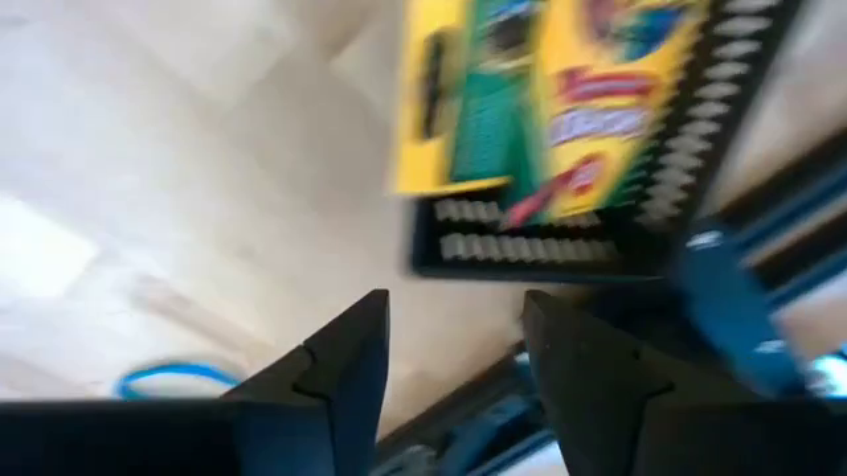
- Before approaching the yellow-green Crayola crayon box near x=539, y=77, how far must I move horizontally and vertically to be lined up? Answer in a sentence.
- That's 2.8 cm to the right and 5.5 cm up.
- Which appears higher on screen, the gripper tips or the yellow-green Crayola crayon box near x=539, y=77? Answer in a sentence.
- In the shot, the yellow-green Crayola crayon box near x=539, y=77 appears higher than the gripper tips.
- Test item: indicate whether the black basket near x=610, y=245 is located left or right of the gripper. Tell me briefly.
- Right, no doubt.
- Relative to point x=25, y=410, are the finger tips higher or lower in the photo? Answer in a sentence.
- In the photo, the finger tips appear higher than point x=25, y=410.
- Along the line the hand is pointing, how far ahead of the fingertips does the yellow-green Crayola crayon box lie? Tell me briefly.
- About 5.4 cm along the axis.
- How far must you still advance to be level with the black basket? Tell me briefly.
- Around 8.5 cm forward.
